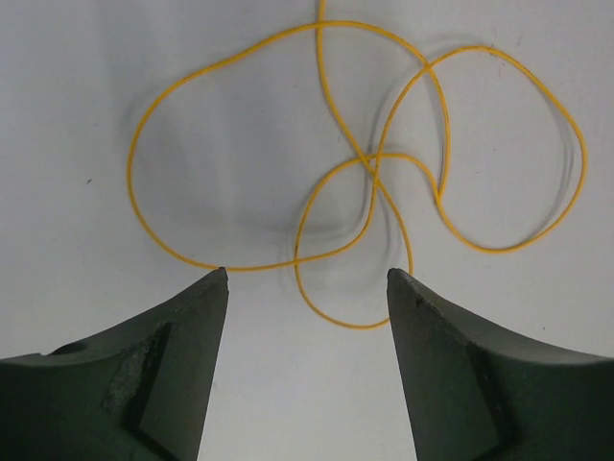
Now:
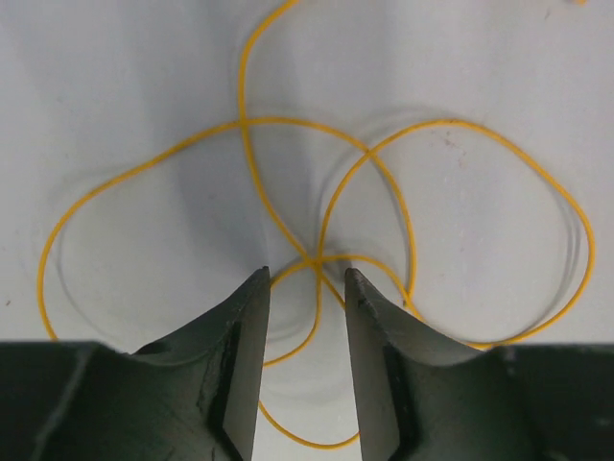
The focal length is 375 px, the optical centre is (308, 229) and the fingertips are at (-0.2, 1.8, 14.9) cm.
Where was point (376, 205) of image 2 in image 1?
[426, 113]
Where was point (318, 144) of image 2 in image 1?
[384, 52]
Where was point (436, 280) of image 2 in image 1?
[462, 187]
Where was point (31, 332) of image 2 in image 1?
[114, 214]
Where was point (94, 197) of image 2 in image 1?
[186, 83]
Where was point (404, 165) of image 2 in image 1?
[452, 81]
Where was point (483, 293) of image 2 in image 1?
[496, 201]
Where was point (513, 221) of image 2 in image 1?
[525, 140]
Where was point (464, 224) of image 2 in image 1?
[489, 138]
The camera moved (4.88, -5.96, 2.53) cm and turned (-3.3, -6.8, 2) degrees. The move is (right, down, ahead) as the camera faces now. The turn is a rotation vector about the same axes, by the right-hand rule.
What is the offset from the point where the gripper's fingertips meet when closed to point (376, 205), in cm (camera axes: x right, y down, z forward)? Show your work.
Match in image 1: (426, 113)
Lens distortion: small
With the camera's turn undone = (426, 113) rotated by (3.3, 6.8, -2) degrees = (475, 78)
Disparity in y = 78 - 205 = -127 px
Pixels from centre = 78 - 229 = -151 px
Depth = (focal length · move down - pixels from centre · move ahead) / disparity = (375 · (-5.96) - (-151) · 2.53) / (-127) = (-2235 - (-382.03)) / (-127) = -1852.97 / (-127) = 14.6 cm
Right of the camera = (x - centre x) · depth / focal length = (376 - 308) · 14.6 / 375 = 2.6 cm
Down from the camera = (y - centre y) · depth / focal length = (205 - 229) · 14.6 / 375 = -0.9 cm
From the fingertips = (right, down, depth) - fingertips = (2.6, -0.9, 14.6) - (-0.2, 1.8, 14.9) = (2.8, -2.7, -0.3) cm
Between the fingers? no
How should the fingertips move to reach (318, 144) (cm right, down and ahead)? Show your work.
Match in image 1: (384, 52)
Lens distortion: small
With the camera's turn undone = (384, 52) rotated by (3.3, 6.8, -2) degrees = (428, 15)
Disparity in y = 15 - 144 = -129 px
Pixels from centre = 15 - 229 = -214 px
Depth = (focal length · move down - pixels from centre · move ahead) / disparity = (375 · (-5.96) - (-214) · 2.53) / (-129) = (-2235 - (-541.42)) / (-129) = -1693.58 / (-129) = 13.1 cm
Right of the camera = (x - centre x) · depth / focal length = (318 - 308) · 13.1 / 375 = 0.3 cm
Down from the camera = (y - centre y) · depth / focal length = (144 - 229) · 13.1 / 375 = -3.0 cm
From the fingertips = (right, down, depth) - fingertips = (0.3, -3.0, 13.1) - (-0.2, 1.8, 14.9) = (0.5, -4.8, -1.8) cm
Between the fingers? no
